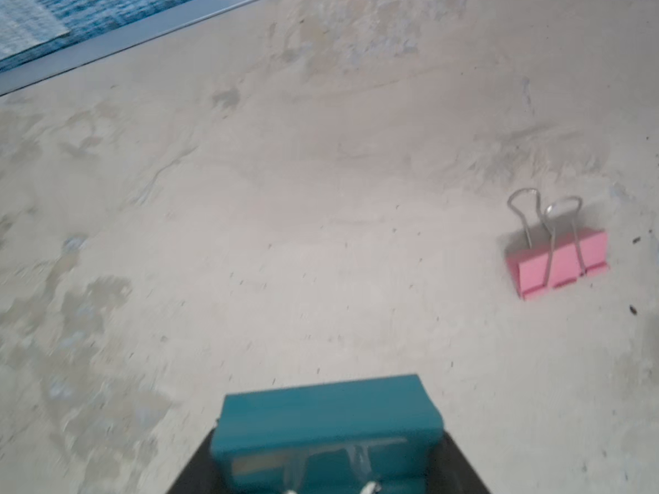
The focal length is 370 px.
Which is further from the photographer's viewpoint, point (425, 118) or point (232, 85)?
point (232, 85)

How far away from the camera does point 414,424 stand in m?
0.08

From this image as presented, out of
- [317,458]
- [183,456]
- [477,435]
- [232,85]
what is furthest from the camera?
[232,85]

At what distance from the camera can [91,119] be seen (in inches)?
12.21

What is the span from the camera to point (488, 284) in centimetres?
23.7

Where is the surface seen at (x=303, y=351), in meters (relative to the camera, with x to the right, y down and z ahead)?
(-0.017, 0.065, 0.252)

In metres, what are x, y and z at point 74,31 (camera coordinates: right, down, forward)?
(-0.233, -0.184, 0.339)

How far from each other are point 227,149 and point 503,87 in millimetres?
201

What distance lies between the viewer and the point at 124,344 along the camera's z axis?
10.89 inches

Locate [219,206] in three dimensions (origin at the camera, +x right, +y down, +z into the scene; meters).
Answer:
(-0.082, -0.028, 0.278)

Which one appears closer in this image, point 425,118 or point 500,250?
point 500,250

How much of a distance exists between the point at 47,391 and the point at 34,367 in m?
0.02

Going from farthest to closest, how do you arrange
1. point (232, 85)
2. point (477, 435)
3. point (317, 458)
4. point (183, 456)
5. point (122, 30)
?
point (122, 30), point (232, 85), point (183, 456), point (477, 435), point (317, 458)

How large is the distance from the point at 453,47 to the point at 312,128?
0.371ft

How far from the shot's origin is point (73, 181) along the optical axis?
12.00 inches

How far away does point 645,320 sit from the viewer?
0.723ft

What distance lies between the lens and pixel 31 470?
0.905ft

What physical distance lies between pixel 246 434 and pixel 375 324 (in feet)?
0.56

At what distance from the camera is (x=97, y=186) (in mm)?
300

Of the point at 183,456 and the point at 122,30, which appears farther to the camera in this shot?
the point at 122,30

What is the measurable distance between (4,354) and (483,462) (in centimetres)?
35.5

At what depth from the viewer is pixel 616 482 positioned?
21.2 cm

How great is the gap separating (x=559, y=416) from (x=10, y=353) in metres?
0.39
